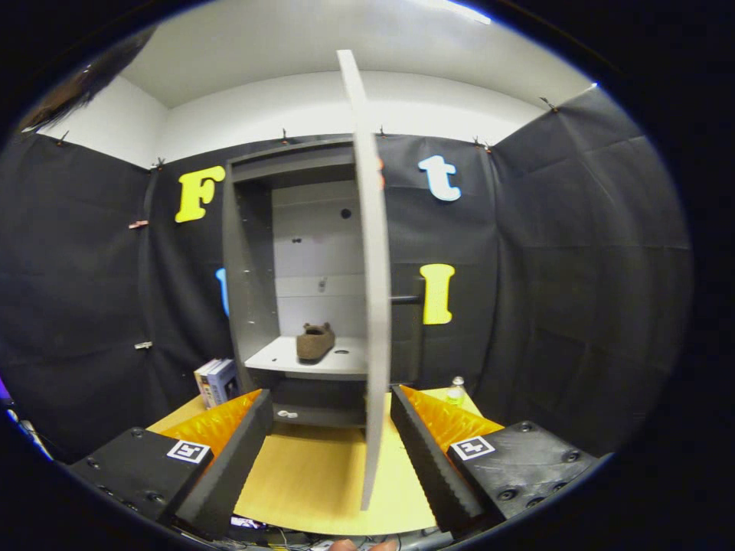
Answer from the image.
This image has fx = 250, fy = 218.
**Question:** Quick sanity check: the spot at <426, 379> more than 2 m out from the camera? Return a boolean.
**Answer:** false

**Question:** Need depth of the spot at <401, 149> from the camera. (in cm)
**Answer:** 106.4 cm

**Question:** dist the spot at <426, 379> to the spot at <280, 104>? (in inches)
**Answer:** 70.2 in

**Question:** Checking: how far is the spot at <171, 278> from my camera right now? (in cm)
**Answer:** 83.0 cm

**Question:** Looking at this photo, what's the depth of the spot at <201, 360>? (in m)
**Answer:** 0.885 m

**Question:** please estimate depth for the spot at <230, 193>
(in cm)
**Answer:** 54.0 cm

